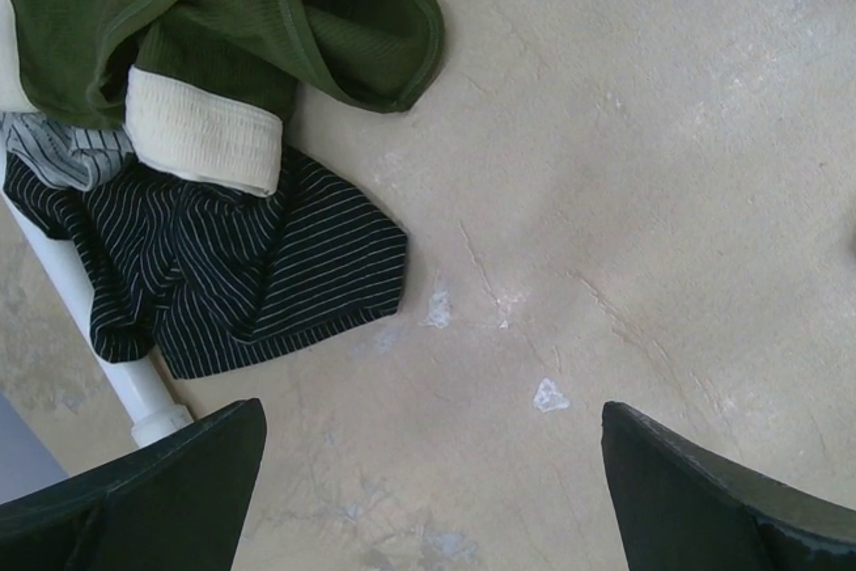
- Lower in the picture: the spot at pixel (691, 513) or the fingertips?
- the spot at pixel (691, 513)
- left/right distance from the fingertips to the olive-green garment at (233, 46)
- left: 9.1 cm
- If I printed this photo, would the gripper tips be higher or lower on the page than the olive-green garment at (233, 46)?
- lower
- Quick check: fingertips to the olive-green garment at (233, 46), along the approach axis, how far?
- approx. 17.0 cm
